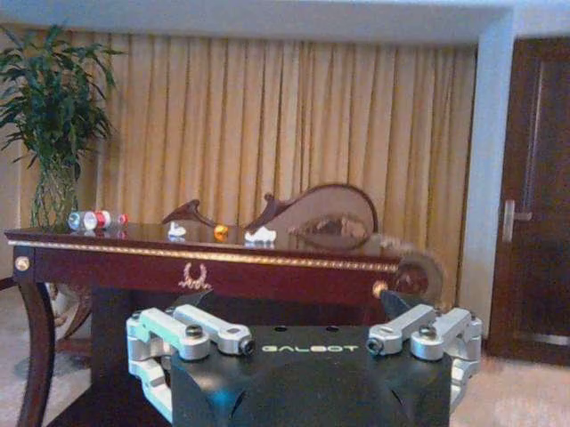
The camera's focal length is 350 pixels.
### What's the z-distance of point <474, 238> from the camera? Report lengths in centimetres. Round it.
It's about 255 cm away.

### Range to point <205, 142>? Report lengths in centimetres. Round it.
I'd estimate 316 cm.

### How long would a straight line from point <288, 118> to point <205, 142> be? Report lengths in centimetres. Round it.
The distance is about 78 cm.

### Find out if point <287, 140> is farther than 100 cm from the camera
Yes.

